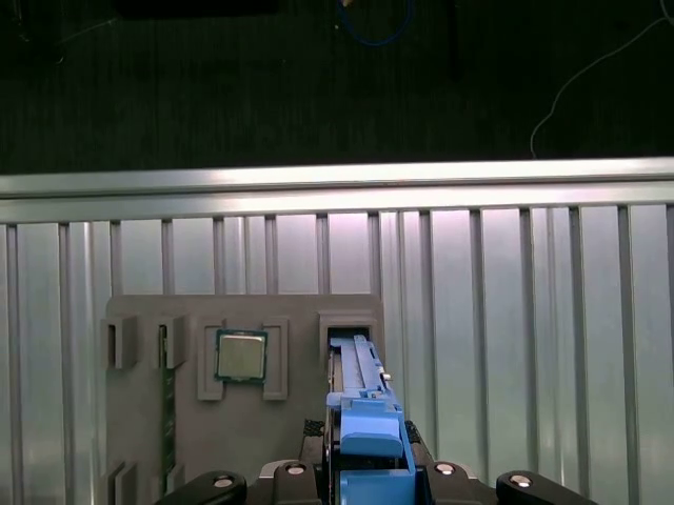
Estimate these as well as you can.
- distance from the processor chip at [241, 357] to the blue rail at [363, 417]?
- About 7.2 inches
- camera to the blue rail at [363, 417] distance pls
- About 5.3 inches
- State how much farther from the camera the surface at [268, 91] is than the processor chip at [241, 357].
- About 32.6 inches
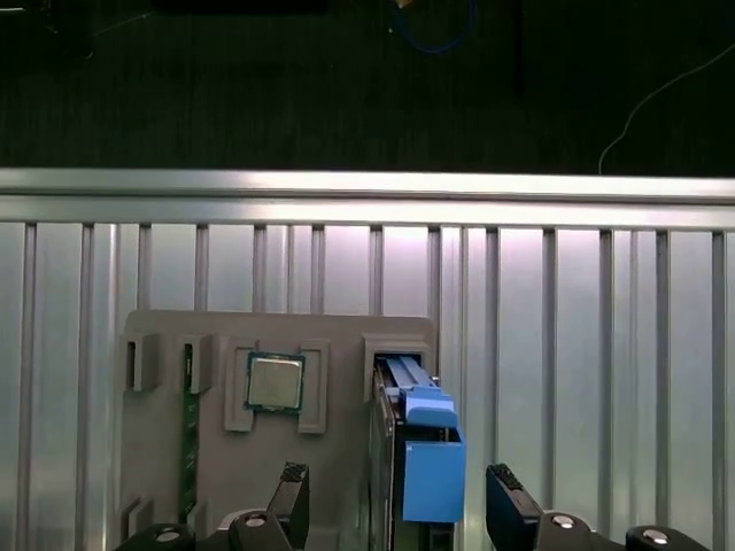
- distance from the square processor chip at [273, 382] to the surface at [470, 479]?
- About 5.8 inches
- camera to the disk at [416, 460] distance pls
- About 5.9 inches
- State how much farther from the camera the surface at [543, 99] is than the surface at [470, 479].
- About 32.9 inches
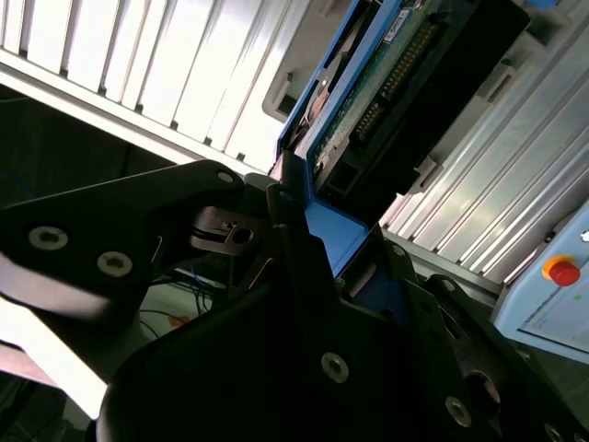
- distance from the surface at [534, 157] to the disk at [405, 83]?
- About 15.1 inches
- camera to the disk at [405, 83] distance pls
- About 4.4 inches
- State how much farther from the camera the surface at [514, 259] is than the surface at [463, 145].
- About 3.0 inches
